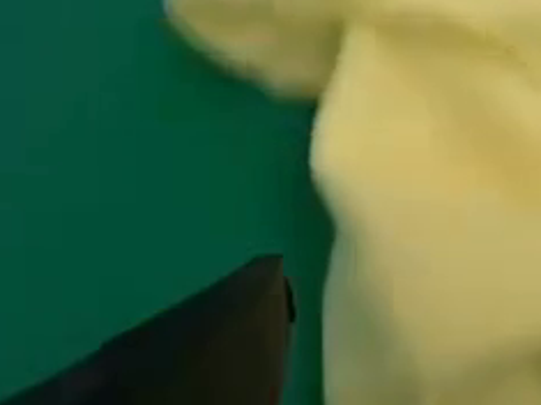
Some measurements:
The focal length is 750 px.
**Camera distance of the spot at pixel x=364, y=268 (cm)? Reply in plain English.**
The depth of the spot at pixel x=364, y=268 is 14.8 cm.

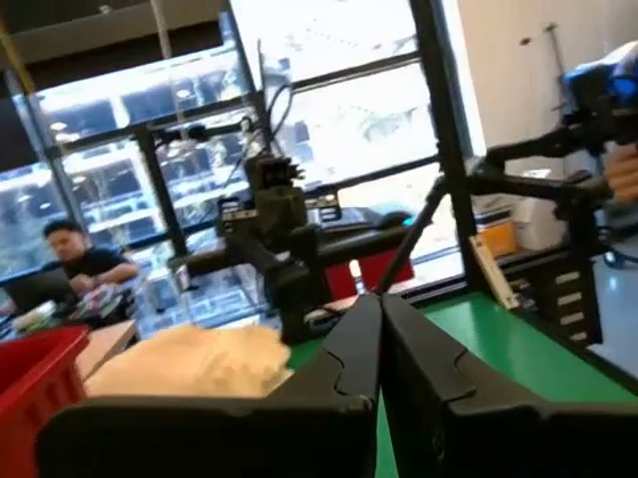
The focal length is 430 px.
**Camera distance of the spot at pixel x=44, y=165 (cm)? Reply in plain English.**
The depth of the spot at pixel x=44, y=165 is 297.3 cm.

